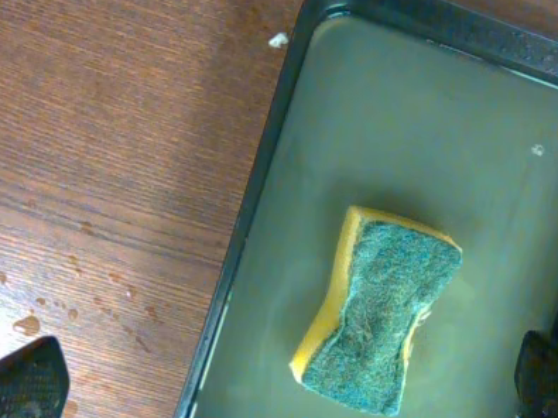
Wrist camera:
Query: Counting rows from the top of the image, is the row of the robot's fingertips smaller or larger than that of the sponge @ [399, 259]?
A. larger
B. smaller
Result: A.
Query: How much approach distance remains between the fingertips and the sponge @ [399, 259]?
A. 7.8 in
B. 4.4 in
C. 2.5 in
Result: B.
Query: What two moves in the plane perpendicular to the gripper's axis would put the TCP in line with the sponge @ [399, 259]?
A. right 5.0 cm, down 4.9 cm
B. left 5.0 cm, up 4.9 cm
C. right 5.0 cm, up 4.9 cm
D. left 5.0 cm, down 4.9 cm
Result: A.
